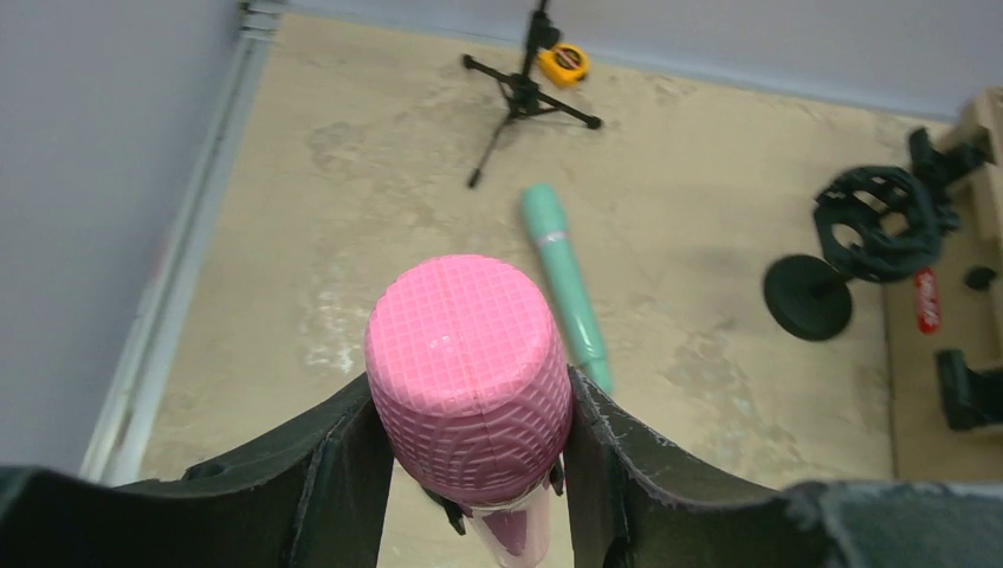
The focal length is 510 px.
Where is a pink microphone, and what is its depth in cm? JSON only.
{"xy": [465, 349], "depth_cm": 8.8}
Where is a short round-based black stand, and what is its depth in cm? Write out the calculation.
Location: (806, 290)
Edges: (765, 298), (851, 298)
Apparent size = 851 - 765 = 86 px
Actual size ~ 10.5 cm
Depth = focal length * actual size / apparent size = 510 * 10.5 / 86 = 62.3 cm
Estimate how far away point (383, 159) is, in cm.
58.3
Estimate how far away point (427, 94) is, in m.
0.632
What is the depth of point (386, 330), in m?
0.091
